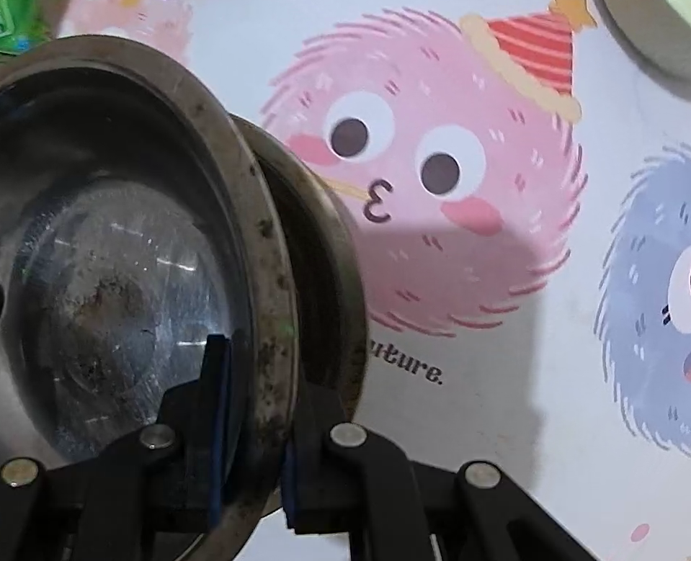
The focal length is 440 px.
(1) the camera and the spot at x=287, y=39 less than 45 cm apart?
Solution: yes
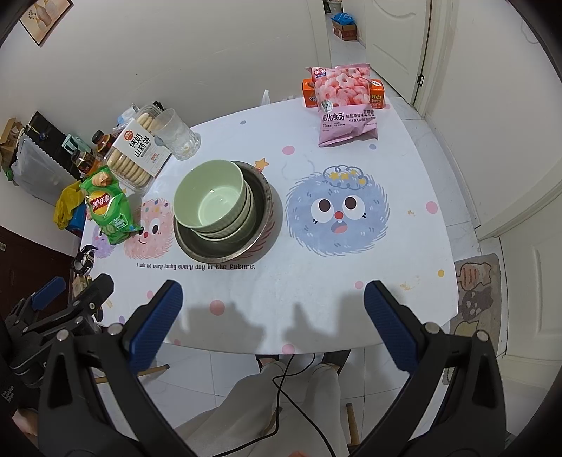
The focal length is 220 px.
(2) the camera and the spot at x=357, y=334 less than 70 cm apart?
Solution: yes
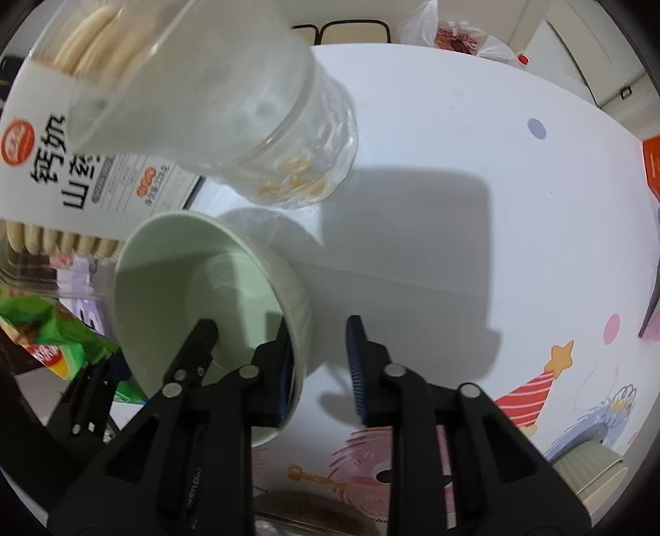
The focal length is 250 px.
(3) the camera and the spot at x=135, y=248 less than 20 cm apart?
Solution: yes
